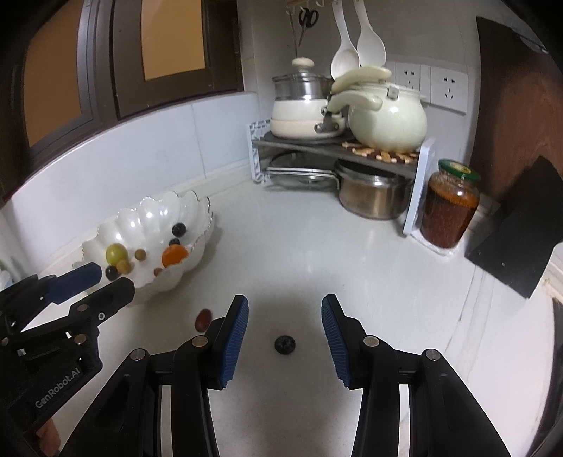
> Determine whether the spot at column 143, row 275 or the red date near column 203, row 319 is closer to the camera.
The red date near column 203, row 319.
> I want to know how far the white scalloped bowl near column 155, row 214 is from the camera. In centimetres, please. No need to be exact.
40 centimetres.
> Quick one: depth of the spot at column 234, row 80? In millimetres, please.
477 millimetres.
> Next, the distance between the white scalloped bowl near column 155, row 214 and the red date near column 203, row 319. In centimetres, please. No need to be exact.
29 centimetres.
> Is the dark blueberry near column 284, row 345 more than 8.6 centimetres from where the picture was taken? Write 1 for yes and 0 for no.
1
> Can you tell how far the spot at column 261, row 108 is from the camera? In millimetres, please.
512 millimetres.
